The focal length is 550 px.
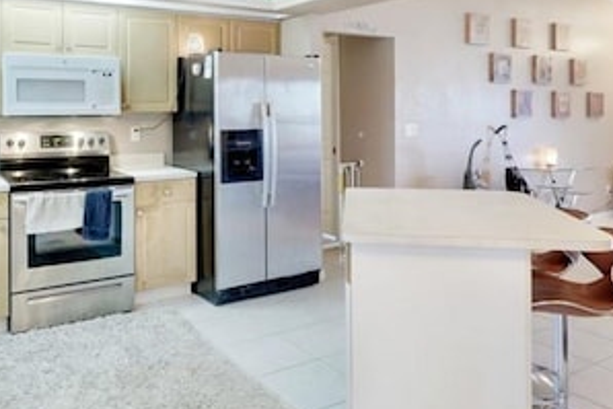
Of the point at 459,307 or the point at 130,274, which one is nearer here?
the point at 459,307

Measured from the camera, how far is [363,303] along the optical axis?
2245 millimetres

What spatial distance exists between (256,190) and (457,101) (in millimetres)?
2770

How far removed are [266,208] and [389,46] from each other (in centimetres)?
219

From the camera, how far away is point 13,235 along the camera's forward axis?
3.28 metres

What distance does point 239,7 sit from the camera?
3947mm

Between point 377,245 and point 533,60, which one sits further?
point 533,60

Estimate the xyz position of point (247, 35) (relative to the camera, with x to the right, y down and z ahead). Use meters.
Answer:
(-0.49, -1.39, 4.32)

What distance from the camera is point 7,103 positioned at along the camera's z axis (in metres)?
3.33

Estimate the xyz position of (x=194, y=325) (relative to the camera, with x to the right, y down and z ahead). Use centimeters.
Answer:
(-73, 75, 364)

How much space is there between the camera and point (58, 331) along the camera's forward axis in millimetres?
3401

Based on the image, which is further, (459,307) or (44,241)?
(44,241)

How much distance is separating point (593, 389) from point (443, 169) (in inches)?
118

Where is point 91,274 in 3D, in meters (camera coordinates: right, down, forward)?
(-1.41, 0.44, 3.60)

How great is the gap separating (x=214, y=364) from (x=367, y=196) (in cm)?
125

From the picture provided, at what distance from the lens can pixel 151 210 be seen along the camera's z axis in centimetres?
384

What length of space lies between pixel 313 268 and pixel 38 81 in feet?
8.13

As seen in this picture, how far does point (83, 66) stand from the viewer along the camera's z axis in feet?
11.5

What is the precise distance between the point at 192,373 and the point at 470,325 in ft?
4.91

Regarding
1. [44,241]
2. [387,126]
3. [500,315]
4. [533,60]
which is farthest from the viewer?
[533,60]

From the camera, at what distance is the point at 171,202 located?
3.93m

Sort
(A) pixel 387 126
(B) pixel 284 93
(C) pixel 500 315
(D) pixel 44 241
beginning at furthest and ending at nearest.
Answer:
(A) pixel 387 126 → (B) pixel 284 93 → (D) pixel 44 241 → (C) pixel 500 315

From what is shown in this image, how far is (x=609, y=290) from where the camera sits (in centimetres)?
241
